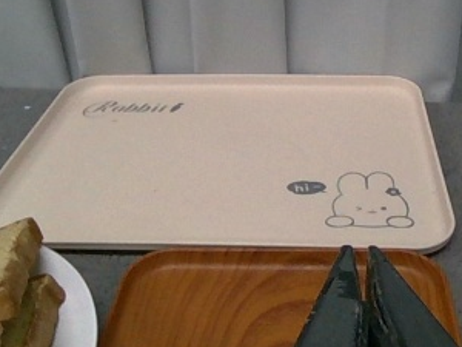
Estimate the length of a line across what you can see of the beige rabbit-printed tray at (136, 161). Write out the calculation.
Real span ~ 37.7 cm
Edge pixels: (9, 160), (438, 164)
Span in pixels = sqrt((438 - 9)**2 + (164 - 160)**2) = 429 px
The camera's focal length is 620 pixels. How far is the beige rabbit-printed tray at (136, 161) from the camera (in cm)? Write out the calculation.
Distance = focal length * real span / span in pixels = 620 * 37.7 / 429 = 54.5 cm
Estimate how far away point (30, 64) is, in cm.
66.8
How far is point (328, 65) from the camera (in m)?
0.650
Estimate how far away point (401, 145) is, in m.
0.568
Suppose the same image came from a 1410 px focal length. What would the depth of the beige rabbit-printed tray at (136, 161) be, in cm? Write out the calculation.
Distance = focal length * real span / span in pixels = 1410 * 37.7 / 429 = 123.9 cm
